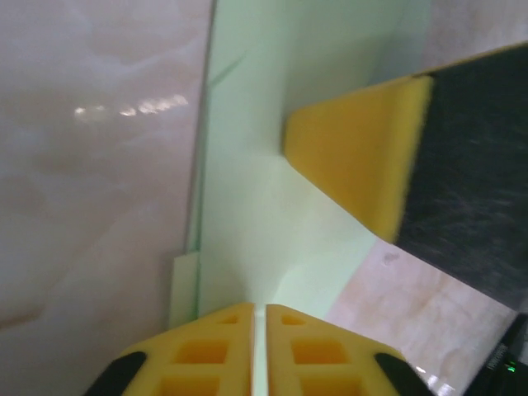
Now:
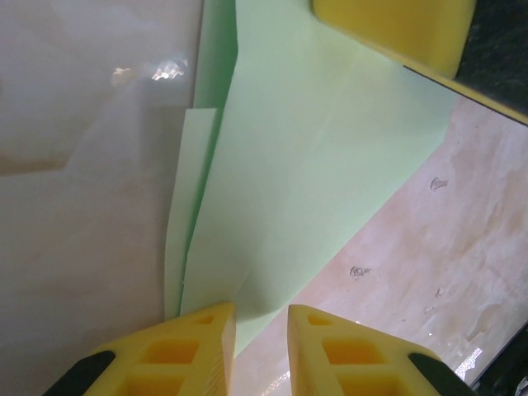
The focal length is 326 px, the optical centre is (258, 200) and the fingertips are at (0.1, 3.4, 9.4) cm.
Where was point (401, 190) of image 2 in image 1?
[357, 270]
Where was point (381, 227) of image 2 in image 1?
[342, 303]
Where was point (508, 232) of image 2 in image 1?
[459, 285]
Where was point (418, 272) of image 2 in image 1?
[378, 336]
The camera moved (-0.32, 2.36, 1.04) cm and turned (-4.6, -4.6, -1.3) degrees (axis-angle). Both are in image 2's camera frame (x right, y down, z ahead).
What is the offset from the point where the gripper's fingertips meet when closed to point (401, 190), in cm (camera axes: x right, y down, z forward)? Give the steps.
In image 1: (357, 270)
Lens distortion: small
Without the rotation = (357, 270) rotated by (4.6, 4.6, 1.3) degrees = (383, 247)
Disparity in y = 247 - 190 = 57 px
Pixels from centre = 247 - 200 = 47 px
Depth = (focal length * move down - pixels from centre * move ahead) / disparity = (326 * 2.36 - 47 * 1.04) / 57 = (769.36 - 48.88) / 57 = 720.48 / 57 = 12.6 cm
Right of the camera = (x - centre x) * depth / focal length = (401 - 258) * 12.6 / 326 = 5.5 cm
Down from the camera = (y - centre y) * depth / focal length = (190 - 200) * 12.6 / 326 = -0.4 cm
Offset = (right, down, depth) - fingertips = (5.5, -0.4, 12.6) - (0.1, 3.4, 9.4) = (5.4, -3.8, 3.2) cm
Would the fingertips close on that exact spot? no
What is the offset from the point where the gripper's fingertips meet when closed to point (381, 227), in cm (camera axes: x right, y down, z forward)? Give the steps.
In image 1: (342, 303)
Lens distortion: small
Without the rotation = (342, 303) rotated by (4.6, 4.6, 1.3) degrees = (366, 279)
Disparity in y = 279 - 227 = 52 px
Pixels from centre = 279 - 200 = 79 px
Depth = (focal length * move down - pixels from centre * move ahead) / disparity = (326 * 2.36 - 79 * 1.04) / 52 = (769.36 - 82.16) / 52 = 687.2 / 52 = 13.2 cm
Right of the camera = (x - centre x) * depth / focal length = (381 - 258) * 13.2 / 326 = 5.0 cm
Down from the camera = (y - centre y) * depth / focal length = (227 - 200) * 13.2 / 326 = 1.1 cm
Offset = (right, down, depth) - fingertips = (5.0, 1.1, 13.2) - (0.1, 3.4, 9.4) = (4.9, -2.3, 3.8) cm
Would the fingertips close on that exact spot? no
